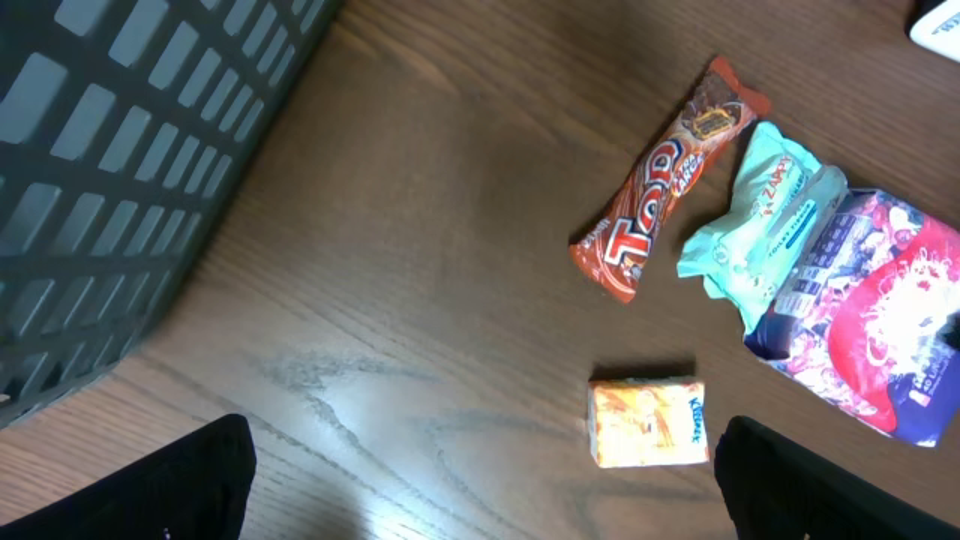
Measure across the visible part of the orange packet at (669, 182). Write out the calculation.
True size ≈ 16.8 cm
Opposite edges: (595, 280), (743, 87)
Size in the image = √((743 − 595)² + (280 − 87)²) = 243 px
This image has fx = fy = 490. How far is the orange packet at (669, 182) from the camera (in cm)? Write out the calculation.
Depth = focal length × true size / size in the image = 490 × 16.8 / 243 = 33.9 cm
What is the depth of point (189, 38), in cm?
18.7
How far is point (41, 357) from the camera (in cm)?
20.1
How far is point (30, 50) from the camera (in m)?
0.128
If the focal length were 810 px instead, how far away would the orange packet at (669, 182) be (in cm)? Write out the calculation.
Depth = focal length × true size / size in the image = 810 × 16.8 / 243 = 56.0 cm
